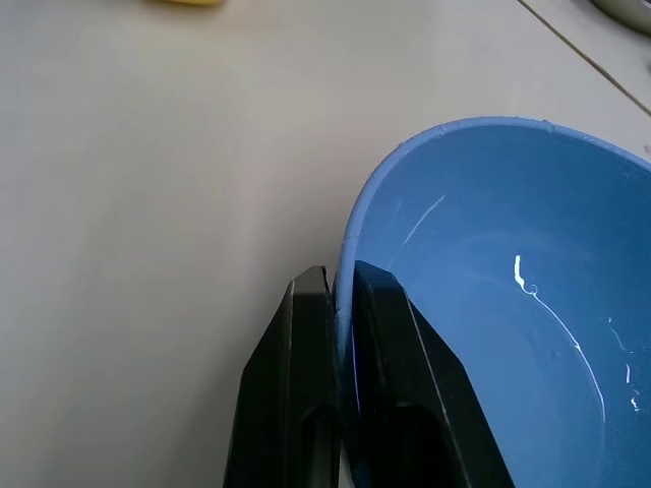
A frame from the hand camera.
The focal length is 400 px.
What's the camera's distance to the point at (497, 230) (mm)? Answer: 140 mm
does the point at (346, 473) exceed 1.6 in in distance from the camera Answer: yes
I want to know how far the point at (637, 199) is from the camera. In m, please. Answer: 0.125 m
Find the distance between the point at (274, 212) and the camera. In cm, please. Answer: 15.5 cm
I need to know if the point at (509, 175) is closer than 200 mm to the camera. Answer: yes
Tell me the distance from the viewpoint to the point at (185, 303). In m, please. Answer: 0.133 m
